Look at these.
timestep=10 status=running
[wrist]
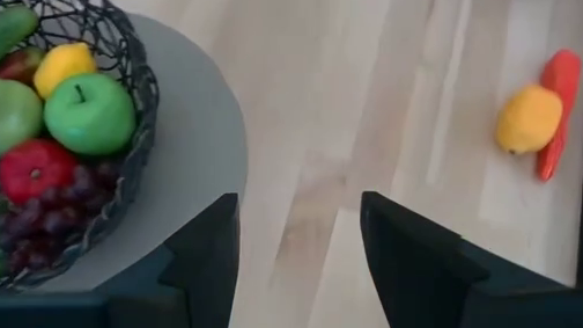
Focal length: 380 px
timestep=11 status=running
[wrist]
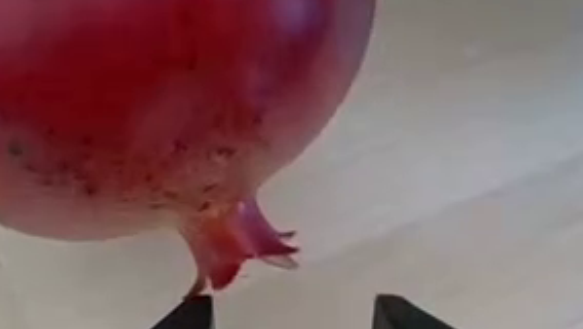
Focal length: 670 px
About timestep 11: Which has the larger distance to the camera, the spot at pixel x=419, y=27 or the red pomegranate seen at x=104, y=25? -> The spot at pixel x=419, y=27.
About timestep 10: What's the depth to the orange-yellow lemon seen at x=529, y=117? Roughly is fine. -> 383mm.
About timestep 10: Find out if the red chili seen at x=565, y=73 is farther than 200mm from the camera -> Yes.
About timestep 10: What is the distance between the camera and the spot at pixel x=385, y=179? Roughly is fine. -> 402mm.
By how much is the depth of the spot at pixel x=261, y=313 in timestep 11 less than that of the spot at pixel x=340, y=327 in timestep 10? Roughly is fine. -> 217mm.
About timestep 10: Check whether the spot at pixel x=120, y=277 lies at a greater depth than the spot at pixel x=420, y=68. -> No.
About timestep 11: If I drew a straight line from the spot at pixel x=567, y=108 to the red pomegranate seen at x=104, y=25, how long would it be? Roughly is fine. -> 119mm.
